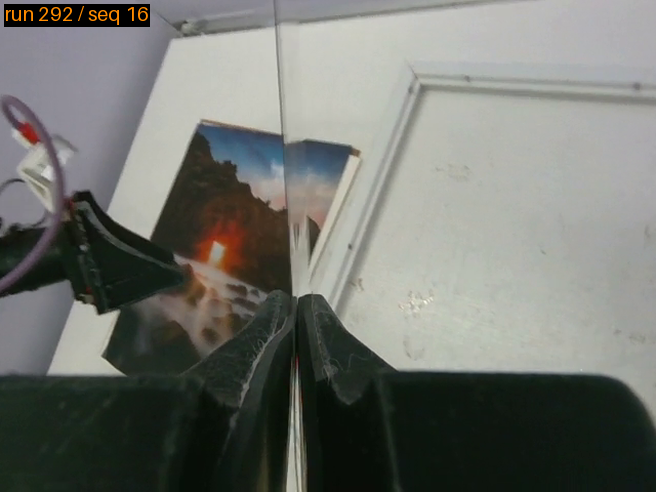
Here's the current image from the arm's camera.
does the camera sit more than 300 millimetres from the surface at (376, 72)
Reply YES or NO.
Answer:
YES
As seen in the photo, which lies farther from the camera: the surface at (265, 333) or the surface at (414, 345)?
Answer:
surface at (414, 345)
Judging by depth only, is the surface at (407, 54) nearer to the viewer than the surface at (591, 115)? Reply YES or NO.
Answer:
NO
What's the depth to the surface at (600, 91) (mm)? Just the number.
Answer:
427
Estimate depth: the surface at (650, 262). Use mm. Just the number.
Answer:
375
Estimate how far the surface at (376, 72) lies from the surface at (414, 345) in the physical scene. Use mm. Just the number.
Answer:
340
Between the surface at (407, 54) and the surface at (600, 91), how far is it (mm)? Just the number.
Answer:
218
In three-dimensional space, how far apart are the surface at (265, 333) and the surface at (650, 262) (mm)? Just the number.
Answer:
390
